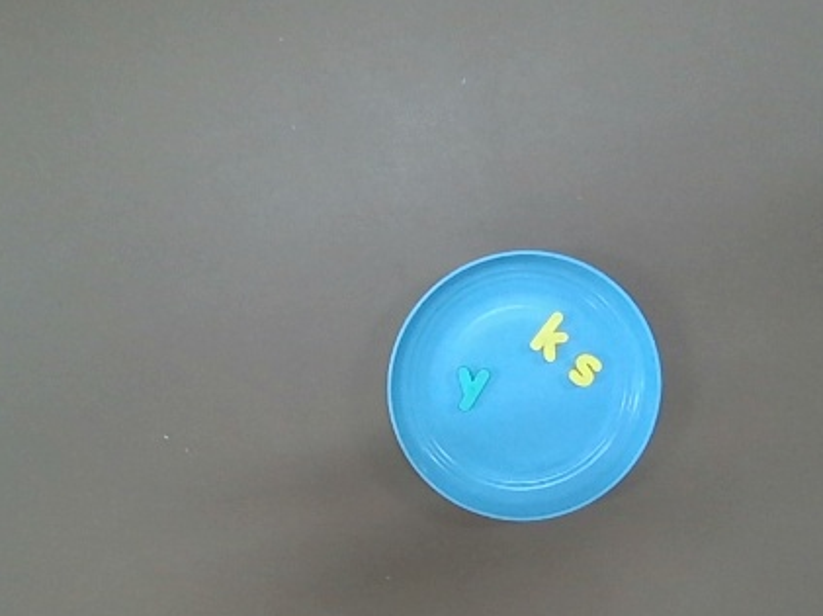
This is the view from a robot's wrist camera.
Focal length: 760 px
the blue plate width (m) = 0.20
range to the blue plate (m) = 0.56
